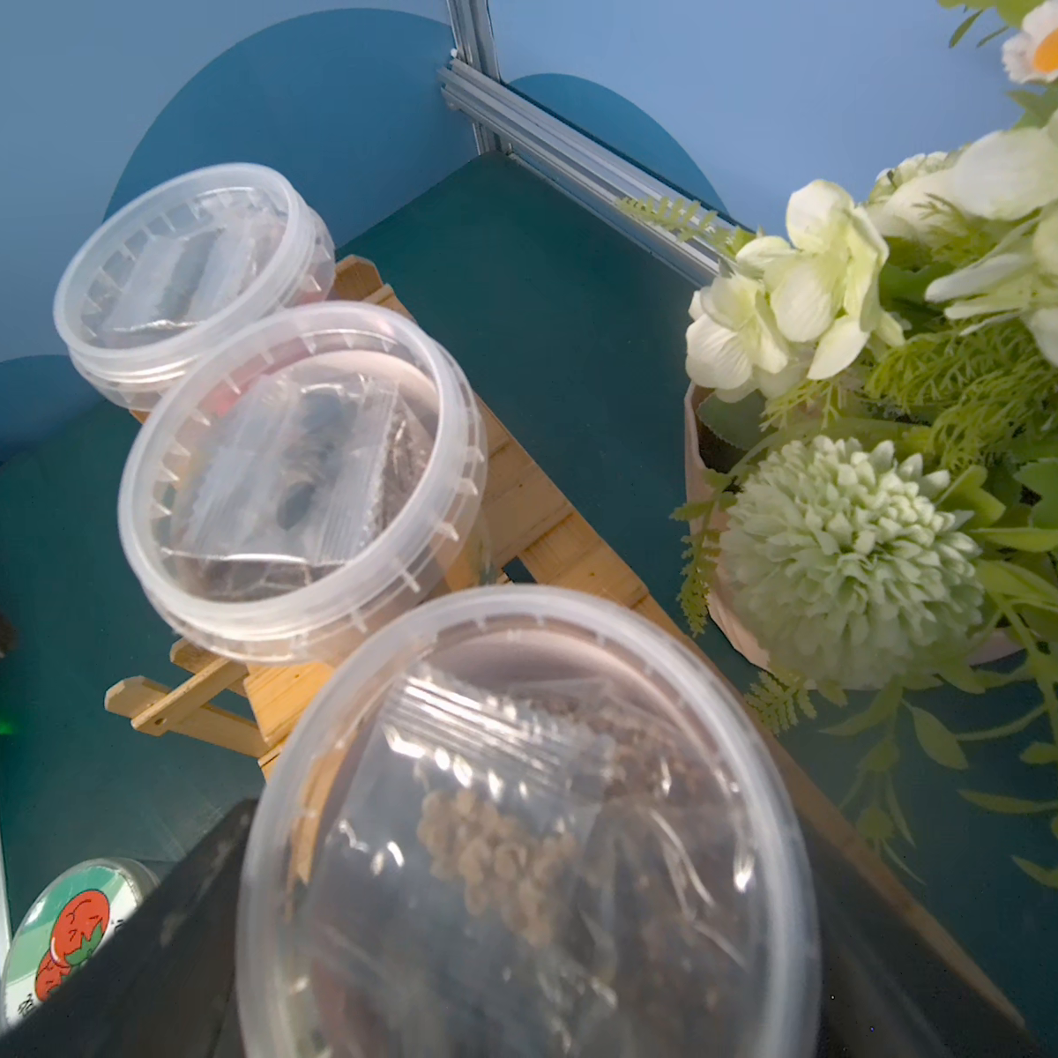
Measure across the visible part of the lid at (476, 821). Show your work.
Physical span ≈ 6.9 cm
Endpoints: (254, 822), (796, 820)
Span in the image = sqrt((796 - 254)^2 + (822 - 820)^2) = 542 px
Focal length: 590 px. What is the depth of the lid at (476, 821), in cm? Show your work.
Depth = focal length * physical span / span in the image = 590 * 6.9 / 542 = 7.5 cm
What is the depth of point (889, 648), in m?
0.146
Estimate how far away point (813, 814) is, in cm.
12.3
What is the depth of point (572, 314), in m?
0.589
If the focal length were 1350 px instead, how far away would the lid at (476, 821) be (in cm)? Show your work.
Depth = focal length * physical span / span in the image = 1350 * 6.9 / 542 = 17.2 cm
